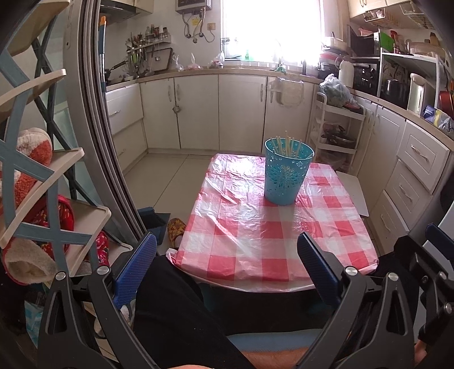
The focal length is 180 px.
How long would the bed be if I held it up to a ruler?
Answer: I don't see a bed.
Find the teal plastic cup and give the pixel.
Answer: [287, 173]
